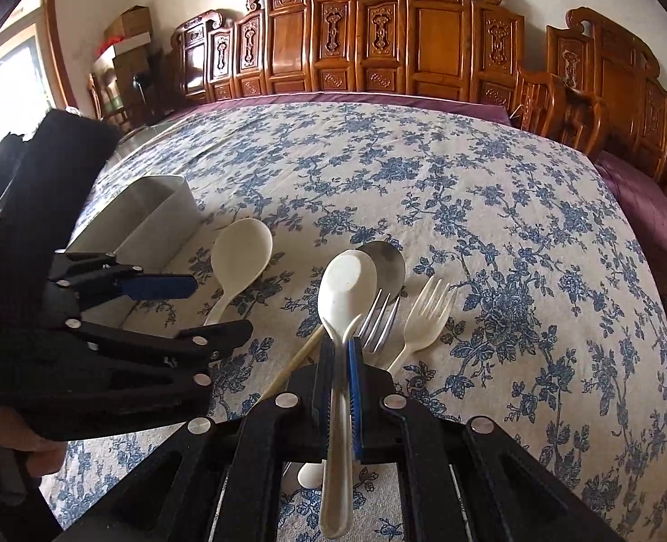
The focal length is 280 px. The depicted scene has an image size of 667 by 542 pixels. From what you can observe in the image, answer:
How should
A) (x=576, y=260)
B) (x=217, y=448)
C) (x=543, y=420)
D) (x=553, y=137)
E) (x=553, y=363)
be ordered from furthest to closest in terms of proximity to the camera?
(x=553, y=137)
(x=576, y=260)
(x=553, y=363)
(x=543, y=420)
(x=217, y=448)

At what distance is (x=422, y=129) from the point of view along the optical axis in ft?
1.322

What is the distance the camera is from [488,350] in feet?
0.521

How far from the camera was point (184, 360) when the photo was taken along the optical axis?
0.347 feet

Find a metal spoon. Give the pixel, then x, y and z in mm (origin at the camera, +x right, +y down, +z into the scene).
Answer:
[387, 260], at (38, -8, 197)

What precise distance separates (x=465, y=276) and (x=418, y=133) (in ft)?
0.958

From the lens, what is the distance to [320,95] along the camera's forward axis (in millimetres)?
1015

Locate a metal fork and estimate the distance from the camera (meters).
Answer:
(378, 321), 0.182 meters

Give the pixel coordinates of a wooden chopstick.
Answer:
(296, 361)

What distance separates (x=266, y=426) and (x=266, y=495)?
0.023 metres

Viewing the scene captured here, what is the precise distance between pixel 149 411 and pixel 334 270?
0.367ft

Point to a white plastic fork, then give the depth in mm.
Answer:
(426, 316), 179 mm

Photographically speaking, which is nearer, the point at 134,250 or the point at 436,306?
the point at 436,306

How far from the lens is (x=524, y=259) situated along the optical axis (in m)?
0.205

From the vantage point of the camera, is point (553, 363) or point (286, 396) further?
point (553, 363)

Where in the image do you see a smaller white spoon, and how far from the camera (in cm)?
(349, 283), 13.9 cm

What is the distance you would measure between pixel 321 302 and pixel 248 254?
10.3 cm

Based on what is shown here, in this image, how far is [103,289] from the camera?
124mm

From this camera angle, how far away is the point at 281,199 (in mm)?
293

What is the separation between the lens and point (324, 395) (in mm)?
83

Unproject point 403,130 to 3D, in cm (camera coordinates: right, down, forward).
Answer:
(11.1, -22.5, 40.0)

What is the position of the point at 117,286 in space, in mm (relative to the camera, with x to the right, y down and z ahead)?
(-134, 9, 136)
